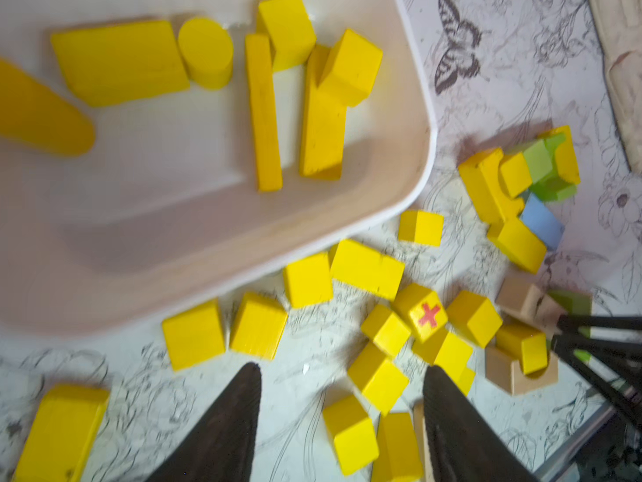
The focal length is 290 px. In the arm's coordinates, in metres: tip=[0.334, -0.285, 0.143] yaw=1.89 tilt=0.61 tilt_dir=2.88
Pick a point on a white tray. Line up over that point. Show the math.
White tray: pixel (108, 236)
Where the gripper would land: (284, 299)
Offset right in the image ≈ -0.104 m
Offset up in the image ≈ 0.041 m
Image right, in the arm's axes = (cos(yaw), sin(yaw)) = (cos(1.89), sin(1.89)) = (-0.314, 0.949)
Image up, in the arm's axes = (-sin(yaw), cos(yaw)) = (-0.949, -0.314)
Move = offset right × image right + offset up × image up = -0.104 × (-0.314, 0.949) + 0.041 × (-0.949, -0.314) = (-0.006, -0.112) m
New position = tip + move = (0.334, -0.285) + (-0.006, -0.112) = (0.328, -0.397) m
Distance to move = √((-0.006)² + (-0.112)²) = 0.112 m
Lined up to begin with (within 0.02 m)? 0.112 ≥ 0.02, so no
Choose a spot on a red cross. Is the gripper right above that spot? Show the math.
Red cross: pixel (432, 313)
Where the gripper would land: (284, 299)
Offset right in the image ≈ 0.112 m
Offset up in the image ≈ -0.017 m
Image right, in the arm's axes = (cos(yaw), sin(yaw)) = (cos(1.89), sin(1.89)) = (-0.314, 0.949)
Image up, in the arm's axes = (-sin(yaw), cos(yaw)) = (-0.949, -0.314)
Move = offset right × image right + offset up × image up = 0.112 × (-0.314, 0.949) + (-0.017) × (-0.949, -0.314) = (-0.019, 0.112) m
New position = tip + move = (0.334, -0.285) + (-0.019, 0.112) = (0.315, -0.173) m
Distance to move = √((-0.019)² + 0.112²) = 0.114 m
Lined up (within 0.02 m)? 0.114 ≥ 0.02, so no
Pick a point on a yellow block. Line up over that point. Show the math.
Yellow block: pixel (26, 111)
Where the gripper would land: (284, 299)
Offset right in the image ≈ -0.116 m
Offset up in the image ≈ 0.093 m
Image right, in the arm's axes = (cos(yaw), sin(yaw)) = (cos(1.89), sin(1.89)) = (-0.314, 0.949)
Image up, in the arm's axes = (-sin(yaw), cos(yaw)) = (-0.949, -0.314)
Move = offset right × image right + offset up × image up = -0.116 × (-0.314, 0.949) + 0.093 × (-0.949, -0.314) = (-0.052, -0.139) m
New position = tip + move = (0.334, -0.285) + (-0.052, -0.139) = (0.282, -0.424) m
Distance to move = √((-0.052)² + (-0.139)²) = 0.148 m
Lined up to begin with (within 0.02 m)? 0.148 ≥ 0.02, so no
